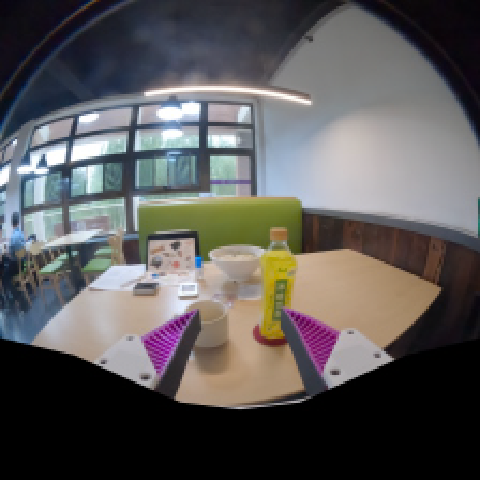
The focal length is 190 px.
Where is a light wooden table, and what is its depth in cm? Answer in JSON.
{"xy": [354, 290], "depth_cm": 53.0}
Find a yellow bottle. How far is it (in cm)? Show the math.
Location: (275, 286)
Edge pixels: (263, 284), (293, 288)
Size in the image = √((293 - 263)² + (288 - 284)²) = 30 px
Physical size ≈ 5.1 cm
Distance = focal length × physical size / size in the image = 190 × 5.1 / 30 = 32.3 cm
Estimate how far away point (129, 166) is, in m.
2.51
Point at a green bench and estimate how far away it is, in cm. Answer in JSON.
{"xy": [215, 217], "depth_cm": 144.4}
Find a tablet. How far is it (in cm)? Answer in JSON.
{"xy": [172, 253], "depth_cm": 79.4}
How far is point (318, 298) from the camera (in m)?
0.51
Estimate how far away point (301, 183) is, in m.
1.87
